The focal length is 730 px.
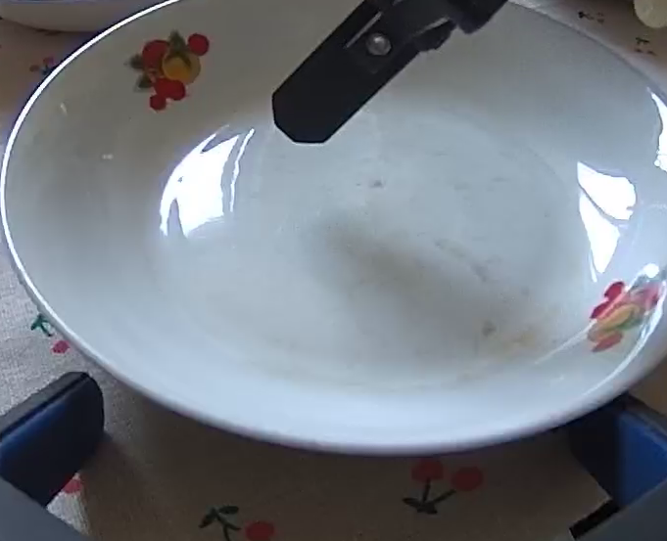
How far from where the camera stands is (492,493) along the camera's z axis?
0.145m

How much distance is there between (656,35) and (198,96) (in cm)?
20.4

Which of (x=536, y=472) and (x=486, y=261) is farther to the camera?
(x=486, y=261)

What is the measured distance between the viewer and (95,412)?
5.50 inches

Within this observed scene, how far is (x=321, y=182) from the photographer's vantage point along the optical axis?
8.08 inches

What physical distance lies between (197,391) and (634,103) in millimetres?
145

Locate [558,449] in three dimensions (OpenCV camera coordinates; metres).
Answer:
(0.049, 0.040, 0.151)

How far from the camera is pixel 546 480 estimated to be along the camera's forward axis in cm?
14.6

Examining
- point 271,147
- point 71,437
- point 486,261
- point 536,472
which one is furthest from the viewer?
point 271,147

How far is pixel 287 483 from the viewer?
146 mm

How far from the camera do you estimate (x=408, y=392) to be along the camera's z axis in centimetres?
15.1

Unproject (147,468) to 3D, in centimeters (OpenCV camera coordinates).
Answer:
(-3.9, 4.2, 14.7)

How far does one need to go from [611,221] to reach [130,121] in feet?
0.456

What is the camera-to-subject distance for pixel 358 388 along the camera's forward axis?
153 millimetres

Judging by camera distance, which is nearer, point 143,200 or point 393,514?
point 393,514

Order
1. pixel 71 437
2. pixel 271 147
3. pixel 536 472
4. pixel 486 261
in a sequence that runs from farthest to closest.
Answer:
pixel 271 147, pixel 486 261, pixel 536 472, pixel 71 437

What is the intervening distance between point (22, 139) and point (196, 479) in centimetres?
9.3

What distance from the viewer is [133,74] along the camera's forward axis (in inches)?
8.27

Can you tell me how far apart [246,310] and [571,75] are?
12.4 cm

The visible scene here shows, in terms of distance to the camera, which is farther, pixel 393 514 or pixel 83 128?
pixel 83 128

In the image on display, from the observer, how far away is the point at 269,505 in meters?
0.142

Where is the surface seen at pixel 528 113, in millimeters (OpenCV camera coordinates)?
(61, -48, 218)

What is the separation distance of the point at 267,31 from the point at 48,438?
16.3 cm
